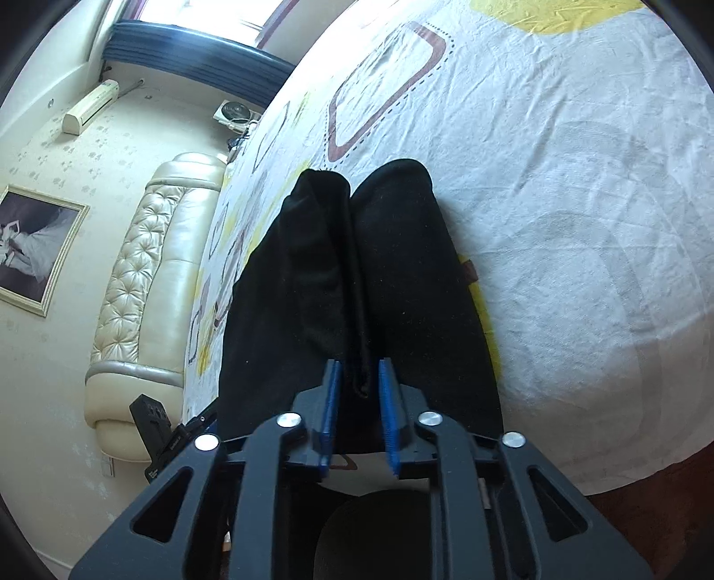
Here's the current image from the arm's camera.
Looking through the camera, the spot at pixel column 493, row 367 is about 11 centimetres away.
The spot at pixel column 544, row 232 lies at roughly 10 centimetres from the camera.
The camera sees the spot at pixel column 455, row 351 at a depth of 11 centimetres.
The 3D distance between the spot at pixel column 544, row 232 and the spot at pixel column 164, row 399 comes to 133 centimetres.
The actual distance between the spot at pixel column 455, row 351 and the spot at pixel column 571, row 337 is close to 5 centimetres.
